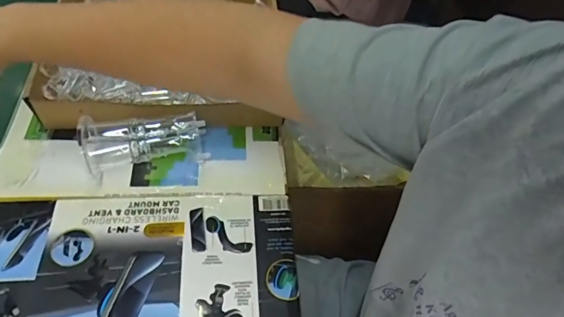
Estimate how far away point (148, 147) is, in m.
0.443
